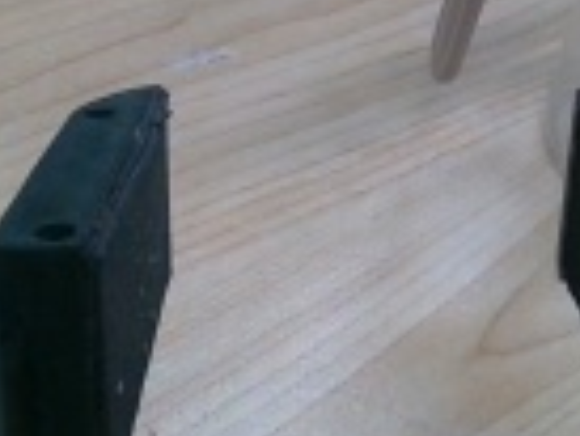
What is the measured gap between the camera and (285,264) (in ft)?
0.622

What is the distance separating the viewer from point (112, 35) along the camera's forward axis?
24.5cm

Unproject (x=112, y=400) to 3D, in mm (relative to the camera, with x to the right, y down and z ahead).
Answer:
(-15, 15, 80)

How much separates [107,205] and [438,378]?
10.6 centimetres

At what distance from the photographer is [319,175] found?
211mm

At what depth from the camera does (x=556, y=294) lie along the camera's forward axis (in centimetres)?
19.1

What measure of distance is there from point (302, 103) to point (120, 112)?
0.451 feet

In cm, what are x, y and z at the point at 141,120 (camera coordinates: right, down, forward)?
(-1.5, -1.0, 9.5)

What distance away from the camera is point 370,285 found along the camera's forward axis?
0.187 metres

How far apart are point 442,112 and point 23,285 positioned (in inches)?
6.84

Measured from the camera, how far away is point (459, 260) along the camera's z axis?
0.195 m

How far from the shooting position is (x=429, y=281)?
0.624 feet

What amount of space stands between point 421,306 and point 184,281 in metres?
0.047

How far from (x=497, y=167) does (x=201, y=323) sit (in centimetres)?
8.5

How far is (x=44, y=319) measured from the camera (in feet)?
0.245

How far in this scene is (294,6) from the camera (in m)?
0.265

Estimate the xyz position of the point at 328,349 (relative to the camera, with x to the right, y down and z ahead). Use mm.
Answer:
(7, 24, 175)

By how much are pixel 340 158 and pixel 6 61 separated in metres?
0.090
